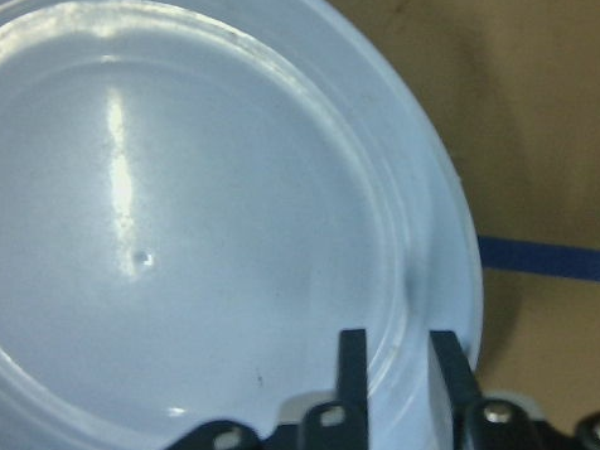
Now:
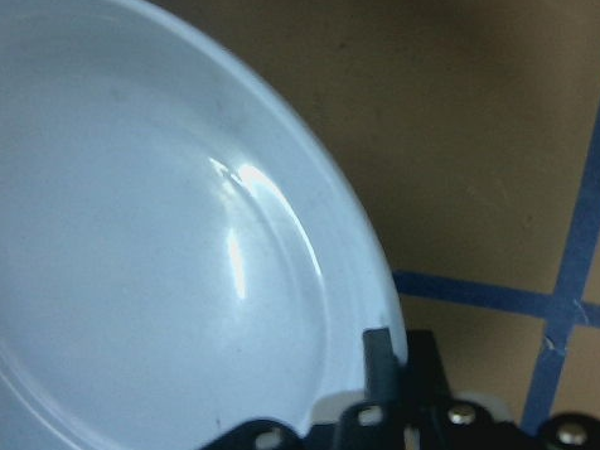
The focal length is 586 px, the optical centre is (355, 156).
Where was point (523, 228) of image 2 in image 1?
out of view
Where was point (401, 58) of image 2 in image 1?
out of view
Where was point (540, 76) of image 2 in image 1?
out of view
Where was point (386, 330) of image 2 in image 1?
on the gripper
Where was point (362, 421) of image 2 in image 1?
on the gripper
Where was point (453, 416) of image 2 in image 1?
on the gripper
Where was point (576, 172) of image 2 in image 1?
out of view
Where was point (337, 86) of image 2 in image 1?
[504, 3]
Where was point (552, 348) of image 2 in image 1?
out of view
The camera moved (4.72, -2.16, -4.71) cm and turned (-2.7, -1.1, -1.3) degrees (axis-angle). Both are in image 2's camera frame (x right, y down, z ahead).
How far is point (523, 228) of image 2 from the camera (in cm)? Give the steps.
Same point in image 1: out of view, so can't triangulate
Depth by eye ~ 19.8 cm
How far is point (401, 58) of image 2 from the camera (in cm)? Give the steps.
Same point in image 1: out of view, so can't triangulate
Depth by eye ~ 18.6 cm
